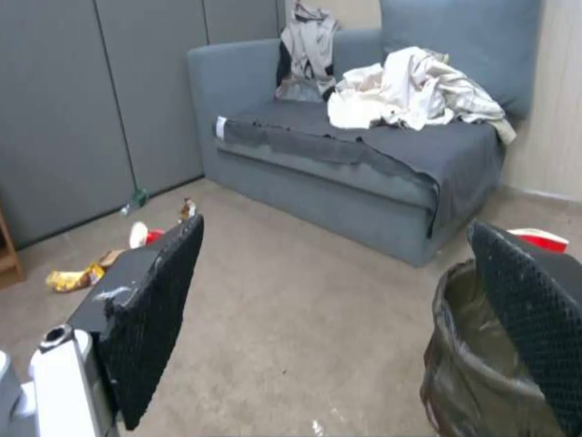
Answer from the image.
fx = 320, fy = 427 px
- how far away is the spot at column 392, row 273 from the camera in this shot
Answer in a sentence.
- Along the camera's viewing axis, the spot at column 392, row 273 is 1.04 m out.
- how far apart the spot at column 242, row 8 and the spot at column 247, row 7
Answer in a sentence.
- Measured point to point, the spot at column 242, row 8 and the spot at column 247, row 7 are 0.04 m apart.
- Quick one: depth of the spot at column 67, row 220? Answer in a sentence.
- The estimated depth of the spot at column 67, row 220 from the camera is 1.59 m.
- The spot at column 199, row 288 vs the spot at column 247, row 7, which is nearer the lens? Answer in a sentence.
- Between the spot at column 199, row 288 and the spot at column 247, row 7, the one more in the foreground is the spot at column 199, row 288.
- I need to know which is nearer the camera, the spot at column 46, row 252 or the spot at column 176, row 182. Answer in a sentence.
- The spot at column 46, row 252 and the spot at column 176, row 182 differ in depth, and the closer of them is the spot at column 46, row 252.
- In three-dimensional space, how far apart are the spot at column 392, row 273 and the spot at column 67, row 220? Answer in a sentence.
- The spot at column 67, row 220 lies at a distance from the spot at column 392, row 273 of about 1.53 m.
